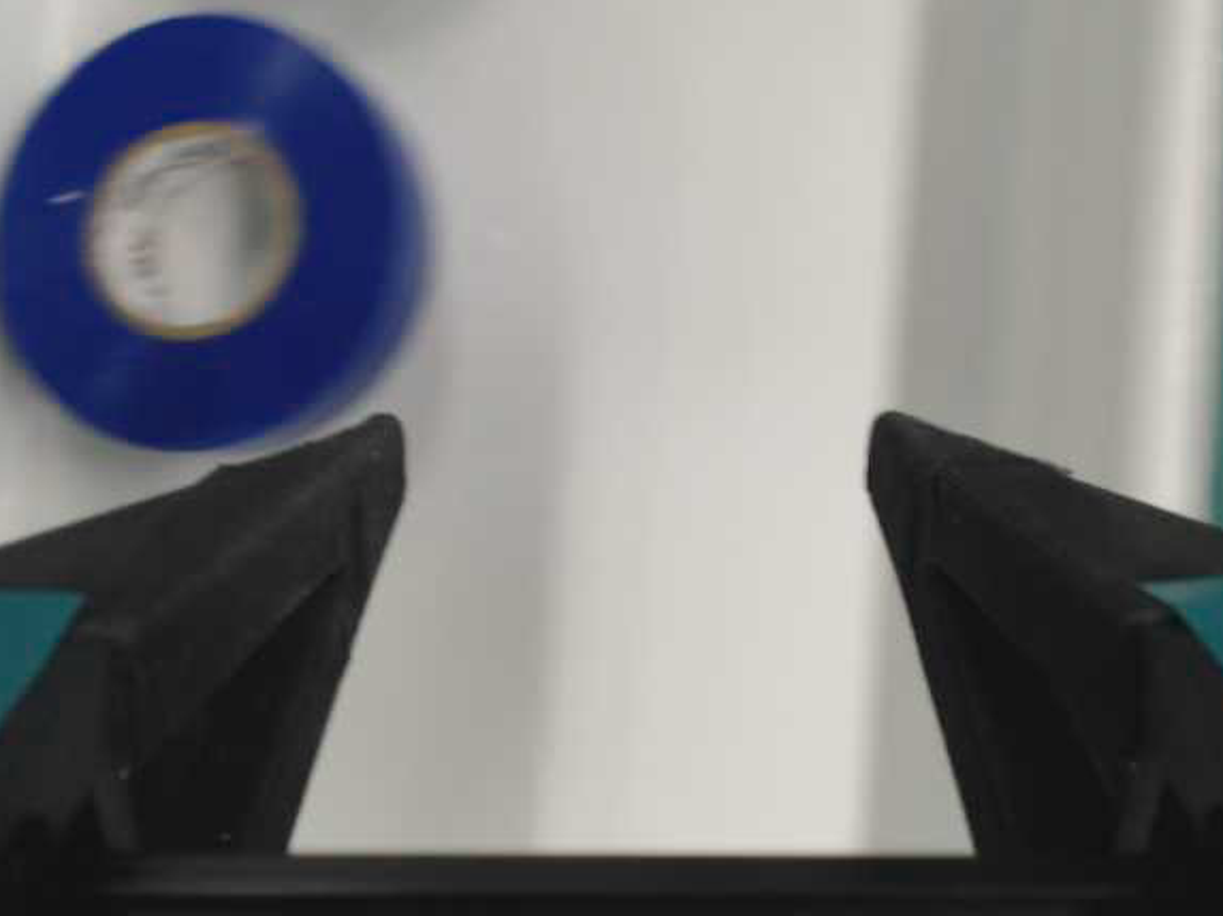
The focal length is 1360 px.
1. Set the gripper width for the blue roll at (195, 99): how wide is it?
7.2 cm.
2. Say the depth of the blue roll at (195, 99).
23.0 cm.
